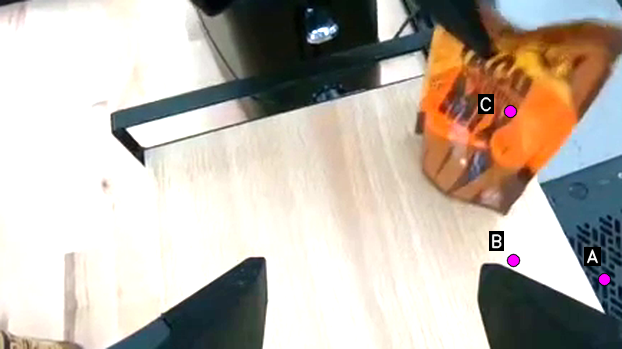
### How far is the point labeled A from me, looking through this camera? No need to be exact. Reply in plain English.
51 cm, roughly.

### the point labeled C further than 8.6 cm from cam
Yes

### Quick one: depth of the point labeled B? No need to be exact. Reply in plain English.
It's roughly 21 cm from the lens.

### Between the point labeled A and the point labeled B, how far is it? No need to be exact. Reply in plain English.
~38 cm

